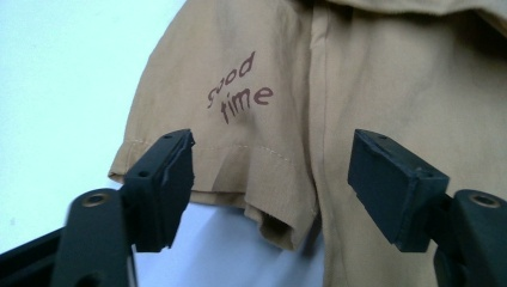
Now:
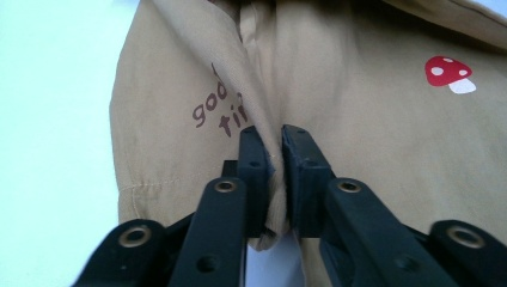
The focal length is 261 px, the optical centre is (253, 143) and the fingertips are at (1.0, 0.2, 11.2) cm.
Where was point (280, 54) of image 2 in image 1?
[351, 56]
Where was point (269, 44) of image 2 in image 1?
[340, 44]
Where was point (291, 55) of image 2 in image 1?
[364, 59]
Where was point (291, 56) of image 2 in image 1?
[363, 60]
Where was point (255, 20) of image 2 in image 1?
[327, 20]
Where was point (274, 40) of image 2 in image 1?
[347, 41]
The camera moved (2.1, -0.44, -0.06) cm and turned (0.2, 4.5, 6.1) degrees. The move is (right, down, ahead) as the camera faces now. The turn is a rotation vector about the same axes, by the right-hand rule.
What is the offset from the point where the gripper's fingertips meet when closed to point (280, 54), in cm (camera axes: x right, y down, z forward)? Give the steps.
In image 1: (351, 56)
Lens distortion: small
Without the rotation = (351, 56) rotated by (-0.2, -4.5, -6.1) degrees = (319, 51)
Shift in x = 319 - 280 = 39 px
Pixels from centre = 319 - 253 = 66 px
Depth = (focal length * move right - pixels from centre * move ahead) / shift = (261 * 2.1 - 66 * (-0.06)) / 39 = (548.1 - (-3.96)) / 39 = 552.06 / 39 = 14.2 cm
Right of the camera = (x - centre x) * depth / focal length = (280 - 253) * 14.2 / 261 = 1.5 cm
Down from the camera = (y - centre y) * depth / focal length = (54 - 143) * 14.2 / 261 = -4.8 cm
From the fingertips = (right, down, depth) - fingertips = (1.5, -4.8, 14.2) - (1.0, 0.2, 11.2) = (0.5, -5.0, 3.0) cm
Between the fingers? no
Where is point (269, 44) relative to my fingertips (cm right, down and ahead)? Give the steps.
In image 1: (340, 44)
Lens distortion: small
Without the rotation = (340, 44) rotated by (-0.2, -4.5, -6.1) degrees = (307, 40)
Shift in x = 307 - 269 = 38 px
Pixels from centre = 307 - 253 = 54 px
Depth = (focal length * move right - pixels from centre * move ahead) / shift = (261 * 2.1 - 54 * (-0.06)) / 38 = (548.1 - (-3.24)) / 38 = 551.34 / 38 = 14.5 cm
Right of the camera = (x - centre x) * depth / focal length = (269 - 253) * 14.5 / 261 = 0.9 cm
Down from the camera = (y - centre y) * depth / focal length = (44 - 143) * 14.5 / 261 = -5.5 cm
From the fingertips = (right, down, depth) - fingertips = (0.9, -5.5, 14.5) - (1.0, 0.2, 11.2) = (-0.1, -5.7, 3.3) cm
Between the fingers? no
